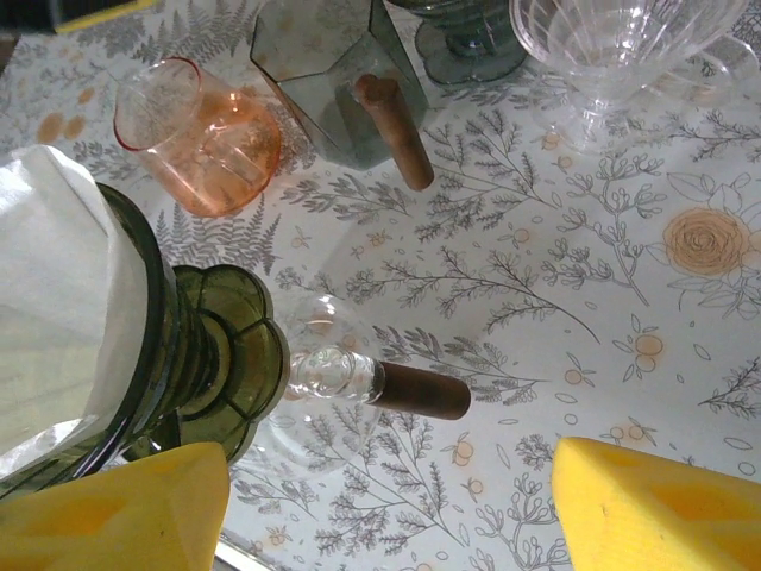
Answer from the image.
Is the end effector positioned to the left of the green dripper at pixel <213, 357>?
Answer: no
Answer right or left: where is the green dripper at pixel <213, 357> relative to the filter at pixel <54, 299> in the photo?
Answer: right
